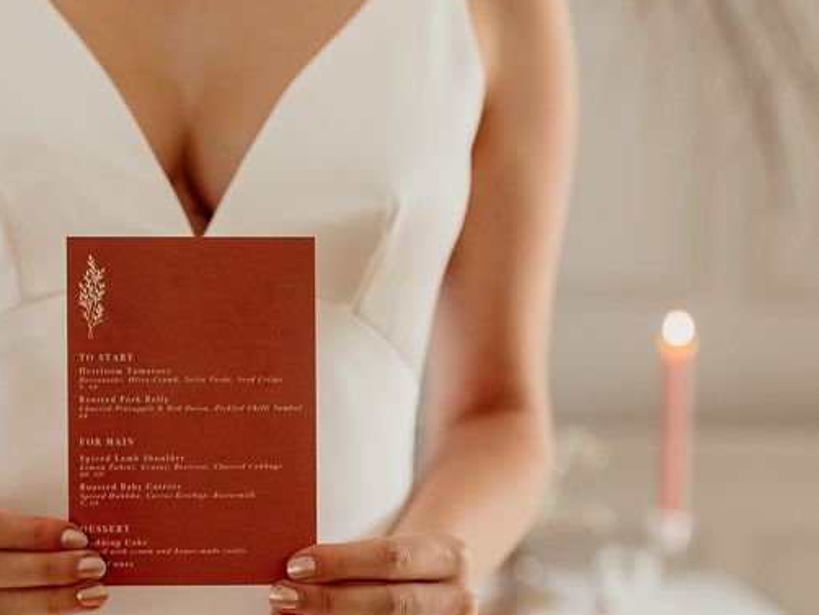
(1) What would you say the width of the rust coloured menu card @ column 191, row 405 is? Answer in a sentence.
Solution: The estimated width of the rust coloured menu card @ column 191, row 405 is 0.3 ft.
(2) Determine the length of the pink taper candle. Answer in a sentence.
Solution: The physical length of the pink taper candle comes to roughly 0.5 ft.
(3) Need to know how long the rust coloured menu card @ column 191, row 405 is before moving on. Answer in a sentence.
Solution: Tip to tip, the rust coloured menu card @ column 191, row 405 measures about 0.5 ft.
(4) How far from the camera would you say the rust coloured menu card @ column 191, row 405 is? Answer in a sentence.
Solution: The depth of the rust coloured menu card @ column 191, row 405 is 2.9 ft.
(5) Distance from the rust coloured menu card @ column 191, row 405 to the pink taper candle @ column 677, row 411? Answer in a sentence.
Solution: Going straight from the pink taper candle @ column 677, row 411 to the rust coloured menu card @ column 191, row 405 covers 2.6 ft.
